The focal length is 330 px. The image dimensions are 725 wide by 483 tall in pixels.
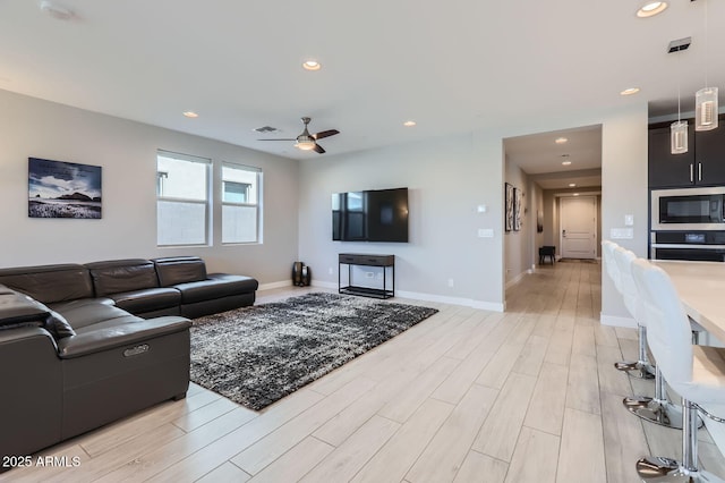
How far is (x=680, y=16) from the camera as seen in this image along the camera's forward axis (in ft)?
7.62

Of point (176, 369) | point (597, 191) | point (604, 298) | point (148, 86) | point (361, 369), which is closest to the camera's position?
point (176, 369)

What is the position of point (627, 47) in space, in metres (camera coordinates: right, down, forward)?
(2.17, -1.59, 2.71)

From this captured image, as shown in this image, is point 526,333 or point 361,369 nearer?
point 361,369

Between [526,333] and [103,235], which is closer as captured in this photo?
[526,333]

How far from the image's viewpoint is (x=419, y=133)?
17.2ft

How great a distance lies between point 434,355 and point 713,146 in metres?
3.96

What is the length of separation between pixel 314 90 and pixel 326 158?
3201 millimetres

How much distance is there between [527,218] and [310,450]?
8386 mm

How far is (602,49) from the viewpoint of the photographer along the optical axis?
9.02ft

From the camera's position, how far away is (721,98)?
12.4 feet

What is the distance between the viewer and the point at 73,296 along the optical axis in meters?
3.59

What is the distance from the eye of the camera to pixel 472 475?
1.58 m

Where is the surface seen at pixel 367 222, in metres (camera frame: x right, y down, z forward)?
(0.09, -0.34, 6.04)

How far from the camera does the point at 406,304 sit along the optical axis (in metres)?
5.17

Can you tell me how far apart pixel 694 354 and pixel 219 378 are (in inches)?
115

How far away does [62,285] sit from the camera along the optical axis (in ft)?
11.6

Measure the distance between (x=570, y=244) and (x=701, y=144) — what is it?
9763mm

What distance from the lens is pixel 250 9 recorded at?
2281 millimetres

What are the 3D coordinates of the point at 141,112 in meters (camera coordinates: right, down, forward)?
(-2.90, -1.68, 4.32)

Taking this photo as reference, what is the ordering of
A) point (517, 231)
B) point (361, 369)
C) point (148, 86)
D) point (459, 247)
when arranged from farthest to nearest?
point (517, 231) → point (459, 247) → point (148, 86) → point (361, 369)

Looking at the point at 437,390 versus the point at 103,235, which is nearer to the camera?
the point at 437,390

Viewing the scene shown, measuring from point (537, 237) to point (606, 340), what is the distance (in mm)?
7621
